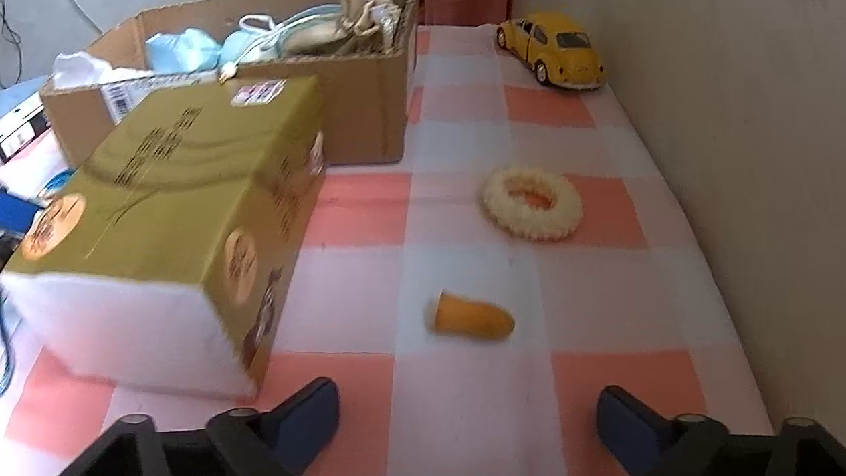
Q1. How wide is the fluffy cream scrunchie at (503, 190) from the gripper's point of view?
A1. 1.8 in.

